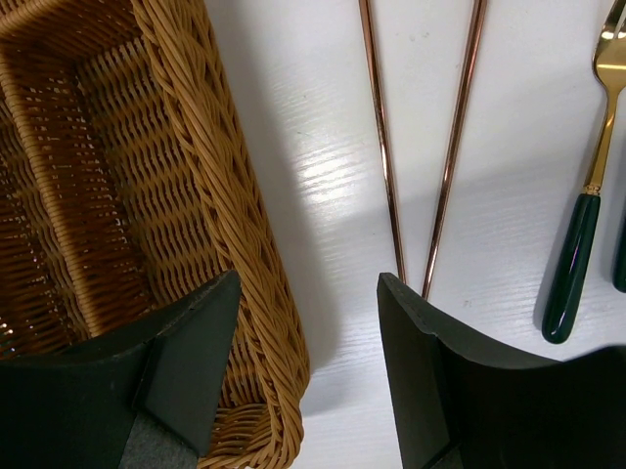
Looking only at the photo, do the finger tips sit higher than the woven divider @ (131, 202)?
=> no
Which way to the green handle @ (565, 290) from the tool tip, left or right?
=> right
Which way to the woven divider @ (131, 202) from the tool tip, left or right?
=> left
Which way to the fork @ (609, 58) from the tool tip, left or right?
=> right
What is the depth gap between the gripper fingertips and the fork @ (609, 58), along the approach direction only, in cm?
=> 10.4 centimeters
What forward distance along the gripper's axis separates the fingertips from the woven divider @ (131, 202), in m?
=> 0.096 meters
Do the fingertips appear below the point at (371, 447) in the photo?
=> no
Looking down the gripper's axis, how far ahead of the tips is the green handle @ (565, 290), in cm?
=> 2.7 centimeters
